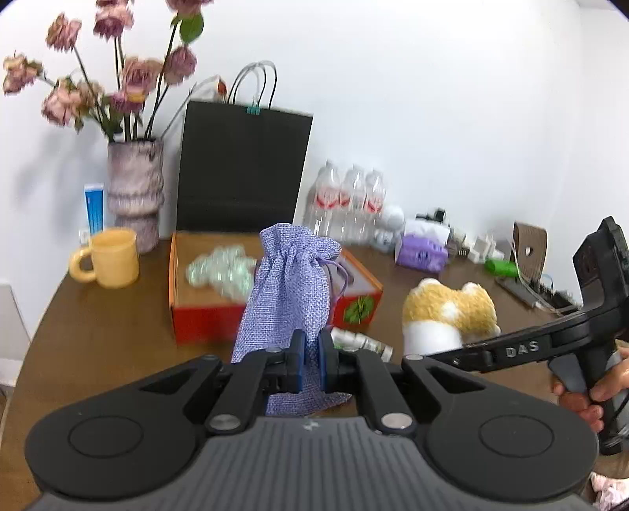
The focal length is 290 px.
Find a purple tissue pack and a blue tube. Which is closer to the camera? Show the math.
Purple tissue pack: at (416, 252), depth ≈ 74.8 cm
Blue tube: at (92, 190), depth ≈ 47.1 cm
Compare the depths: 47.1 < 74.8
Answer: blue tube
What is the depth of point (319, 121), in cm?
66.2
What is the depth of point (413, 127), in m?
0.753
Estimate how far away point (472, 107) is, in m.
0.776
